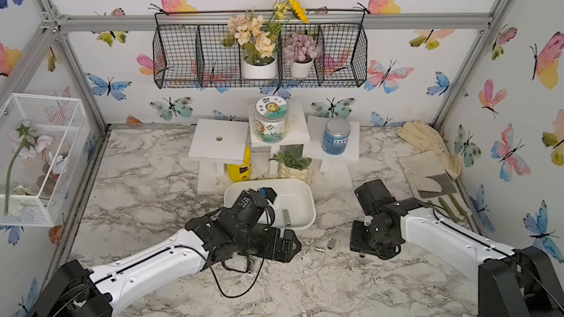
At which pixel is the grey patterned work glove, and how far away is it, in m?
(426, 172), 1.107 m
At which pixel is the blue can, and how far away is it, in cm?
(337, 130), 89.9 cm
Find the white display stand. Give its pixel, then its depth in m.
(222, 150), 0.964 m
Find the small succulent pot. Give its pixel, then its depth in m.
(290, 167), 1.000 m
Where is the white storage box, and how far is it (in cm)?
(295, 203), 104.4 cm
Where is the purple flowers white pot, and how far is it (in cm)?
(300, 51), 91.2 cm
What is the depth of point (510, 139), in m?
0.920
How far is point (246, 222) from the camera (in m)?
0.653
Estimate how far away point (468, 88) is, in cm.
111.0
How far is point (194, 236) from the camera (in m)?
0.581
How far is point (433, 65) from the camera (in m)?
1.079
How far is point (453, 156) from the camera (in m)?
1.188
